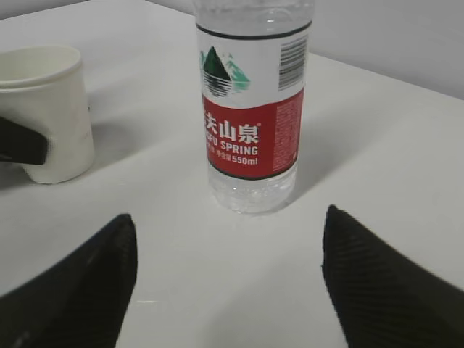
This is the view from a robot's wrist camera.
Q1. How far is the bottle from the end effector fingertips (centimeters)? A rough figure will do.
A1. Approx. 9 centimetres

